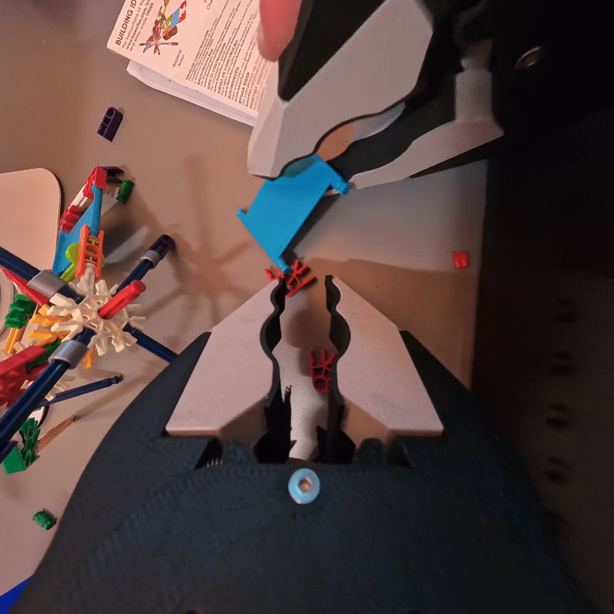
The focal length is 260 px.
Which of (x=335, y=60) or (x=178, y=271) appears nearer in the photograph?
(x=335, y=60)

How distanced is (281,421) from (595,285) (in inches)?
6.44

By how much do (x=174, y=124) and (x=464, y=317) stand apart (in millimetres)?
234

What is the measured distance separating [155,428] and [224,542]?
0.107ft

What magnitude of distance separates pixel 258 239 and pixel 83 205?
0.157m

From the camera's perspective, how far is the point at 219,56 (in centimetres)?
15.9

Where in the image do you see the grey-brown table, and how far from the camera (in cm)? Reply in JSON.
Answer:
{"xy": [200, 199], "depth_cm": 18.1}

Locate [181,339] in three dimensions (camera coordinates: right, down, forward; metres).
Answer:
(-0.088, 0.023, 0.181)

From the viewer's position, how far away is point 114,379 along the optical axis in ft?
0.617

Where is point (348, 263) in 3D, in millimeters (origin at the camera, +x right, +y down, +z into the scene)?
(25, -26, 152)

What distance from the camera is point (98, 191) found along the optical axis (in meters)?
0.178

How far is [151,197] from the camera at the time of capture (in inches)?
7.58

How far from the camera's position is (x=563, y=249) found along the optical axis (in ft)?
0.355

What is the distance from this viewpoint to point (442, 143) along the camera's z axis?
0.326ft

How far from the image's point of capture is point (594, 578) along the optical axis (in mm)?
100

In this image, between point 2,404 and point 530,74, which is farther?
point 2,404

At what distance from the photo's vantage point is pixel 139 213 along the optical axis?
195 millimetres
